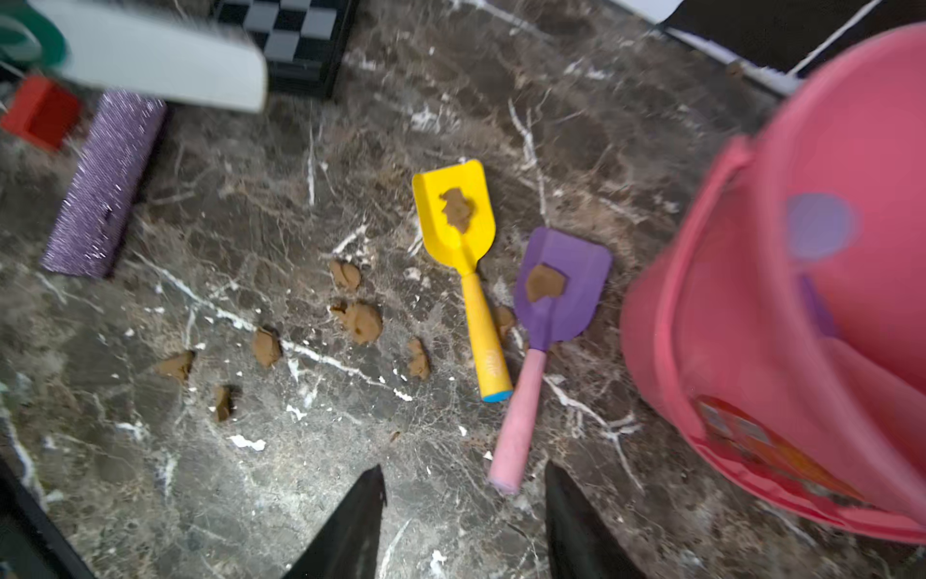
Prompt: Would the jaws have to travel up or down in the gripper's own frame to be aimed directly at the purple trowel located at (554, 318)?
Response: Down.

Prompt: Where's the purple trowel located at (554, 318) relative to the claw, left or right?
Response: Right.

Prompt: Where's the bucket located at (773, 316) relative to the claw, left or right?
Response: Right.

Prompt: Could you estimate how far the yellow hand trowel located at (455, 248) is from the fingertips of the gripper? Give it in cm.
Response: 22.5 cm.

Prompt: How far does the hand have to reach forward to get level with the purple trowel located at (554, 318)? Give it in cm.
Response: 18.3 cm.

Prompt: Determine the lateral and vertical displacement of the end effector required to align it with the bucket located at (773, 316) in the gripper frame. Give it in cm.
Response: 11.4 cm right, 2.9 cm up.

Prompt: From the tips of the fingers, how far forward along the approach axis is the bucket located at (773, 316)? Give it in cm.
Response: 4.2 cm.

